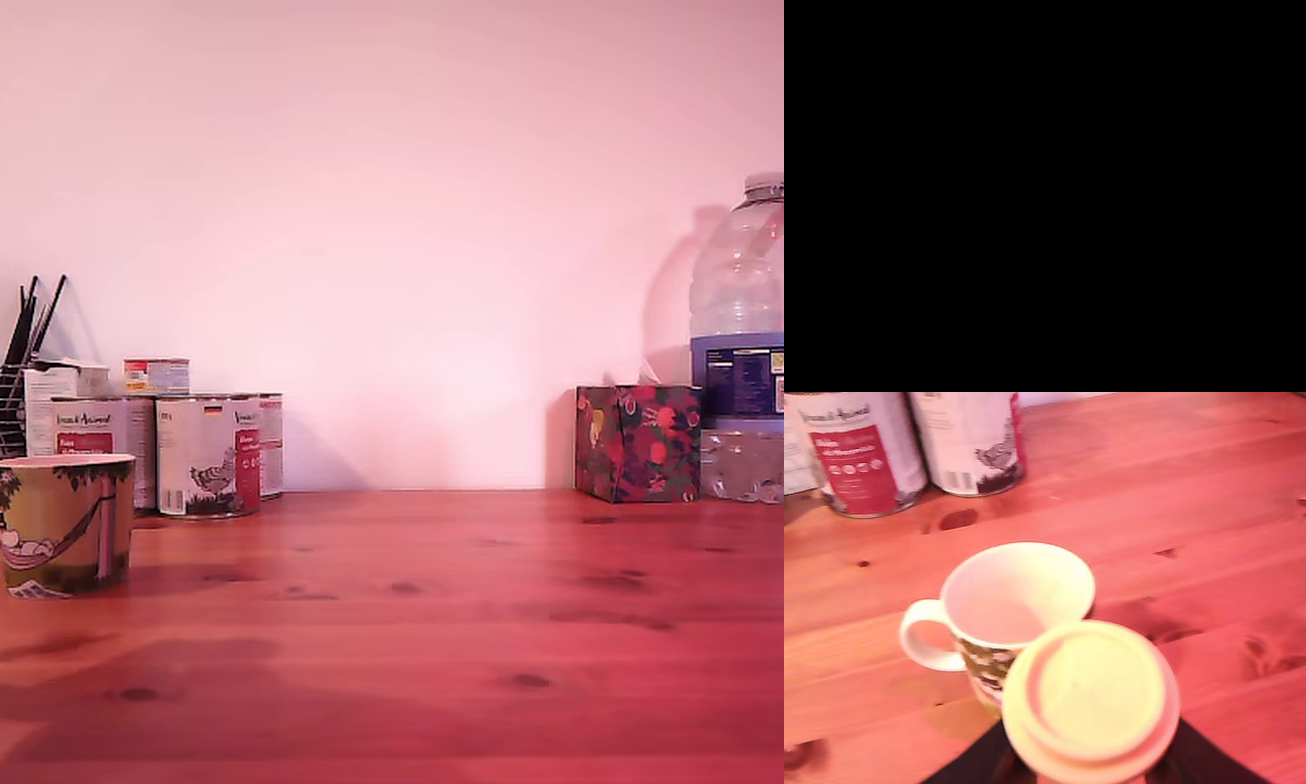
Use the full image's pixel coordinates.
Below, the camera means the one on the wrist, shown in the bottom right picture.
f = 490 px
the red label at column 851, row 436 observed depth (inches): 16.2
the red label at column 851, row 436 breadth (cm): 5.4
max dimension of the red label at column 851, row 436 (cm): 7.7
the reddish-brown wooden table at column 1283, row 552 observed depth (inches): 15.7
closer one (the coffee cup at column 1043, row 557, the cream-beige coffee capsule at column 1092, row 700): cream-beige coffee capsule
